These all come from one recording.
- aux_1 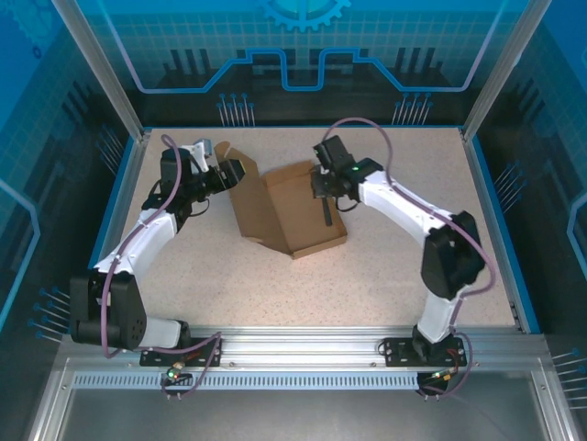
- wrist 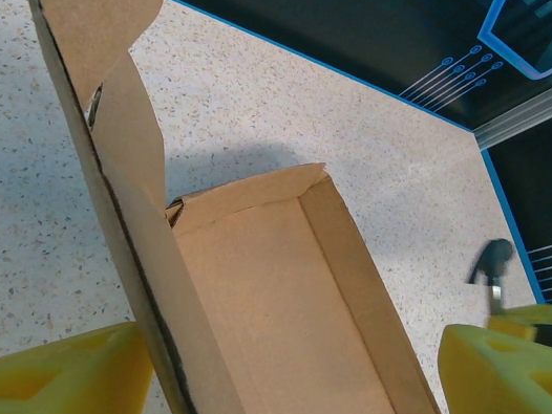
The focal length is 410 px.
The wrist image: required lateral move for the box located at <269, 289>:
left
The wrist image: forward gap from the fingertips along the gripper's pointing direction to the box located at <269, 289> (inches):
8.3
